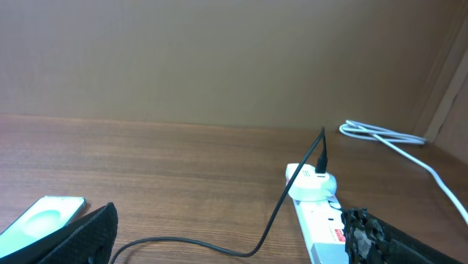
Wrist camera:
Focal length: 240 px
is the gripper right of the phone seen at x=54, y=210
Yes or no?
yes
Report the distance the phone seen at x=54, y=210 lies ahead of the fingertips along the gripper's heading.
17.5 cm
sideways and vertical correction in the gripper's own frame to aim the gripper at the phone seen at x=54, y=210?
left 24.5 cm, then down 16.1 cm
